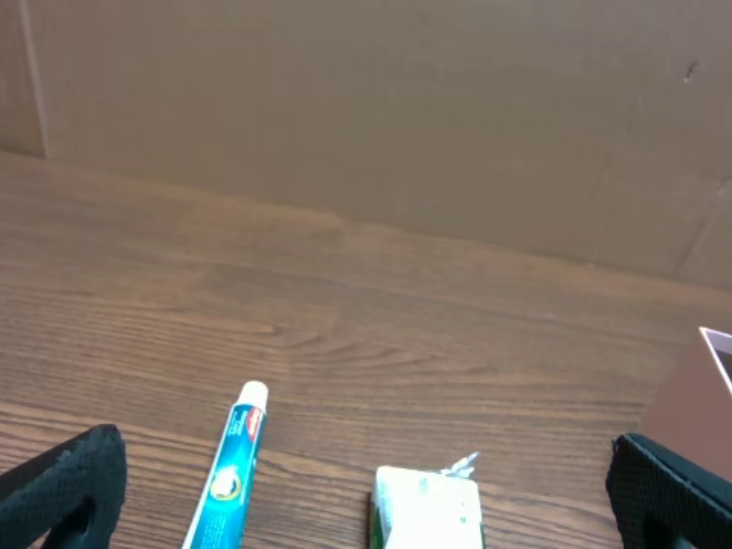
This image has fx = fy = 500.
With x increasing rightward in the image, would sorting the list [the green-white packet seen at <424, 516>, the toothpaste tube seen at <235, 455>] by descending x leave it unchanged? yes
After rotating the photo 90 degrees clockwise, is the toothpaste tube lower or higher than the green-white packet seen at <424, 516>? higher
